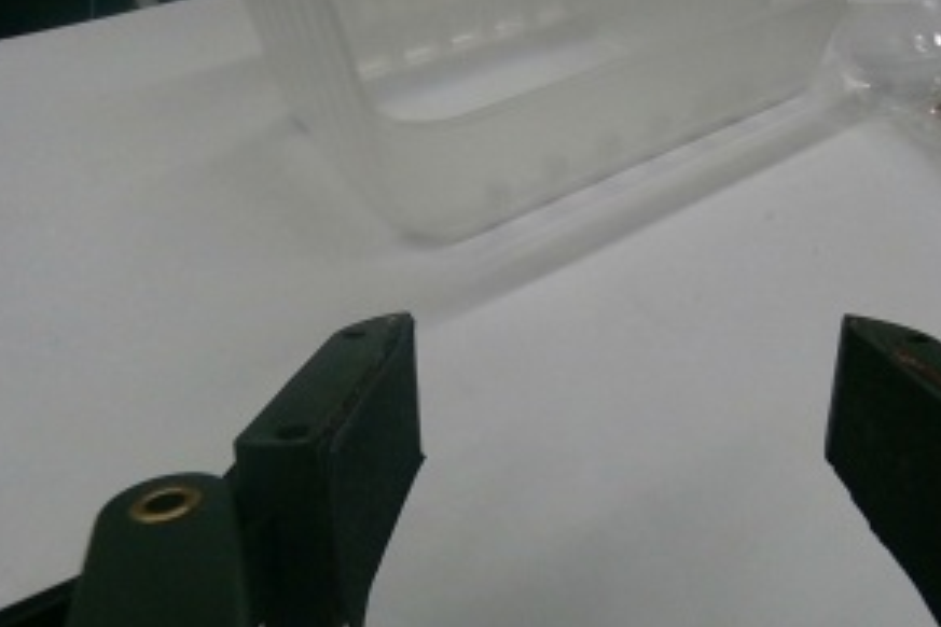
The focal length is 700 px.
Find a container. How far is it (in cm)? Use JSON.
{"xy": [499, 63], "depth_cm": 34.1}
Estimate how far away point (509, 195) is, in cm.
24.7
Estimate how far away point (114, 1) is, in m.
1.588
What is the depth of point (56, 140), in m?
0.294
